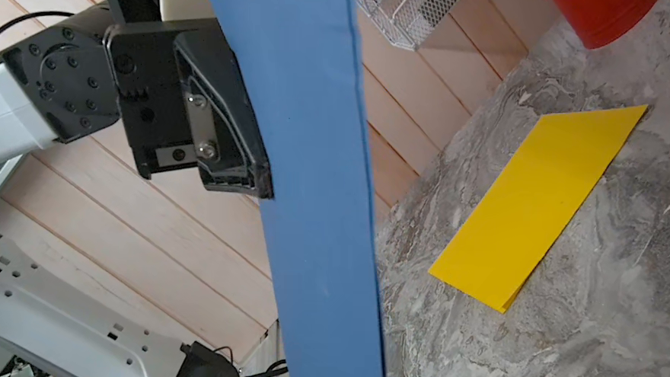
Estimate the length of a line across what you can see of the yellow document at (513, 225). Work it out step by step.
Physical size ≈ 21.0 cm
Opposite edges: (466, 293), (594, 111)
Size in pixels = √((594 - 466)² + (293 - 111)²) = 223 px
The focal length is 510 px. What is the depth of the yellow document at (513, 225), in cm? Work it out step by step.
Distance = focal length × physical size / size in pixels = 510 × 21.0 / 223 = 48.0 cm
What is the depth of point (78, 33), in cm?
28.2
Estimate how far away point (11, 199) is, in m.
0.736
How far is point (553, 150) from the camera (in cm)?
51.5
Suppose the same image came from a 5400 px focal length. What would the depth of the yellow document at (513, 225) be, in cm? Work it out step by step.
Distance = focal length × physical size / size in pixels = 5400 × 21.0 / 223 = 508.5 cm
